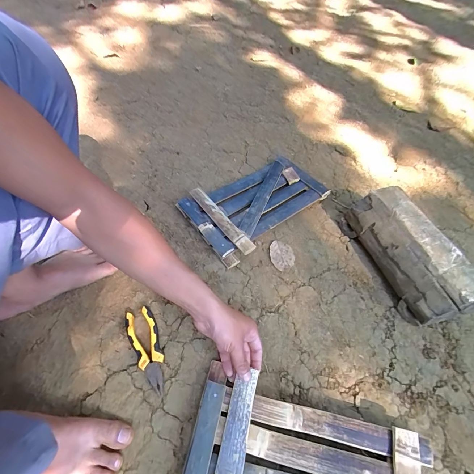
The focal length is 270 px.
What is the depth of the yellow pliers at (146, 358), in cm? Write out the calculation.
Edges: (141, 310), (163, 391)
Real span across the view ≈ 14.8 cm
Span in pixels = √((163 − 141)² + (391 − 310)²) = 84 px
Depth = focal length × real span ÷ span in pixels = 270 × 14.8 ÷ 84 = 47.6 cm
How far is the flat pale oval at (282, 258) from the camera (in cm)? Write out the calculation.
Edges: (282, 242), (282, 272)
Real span across the view ≈ 7.0 cm
Span in pixels = 272 − 242 = 30 px
Depth = focal length × real span ÷ span in pixels = 270 × 7.0 ÷ 30 = 63.0 cm
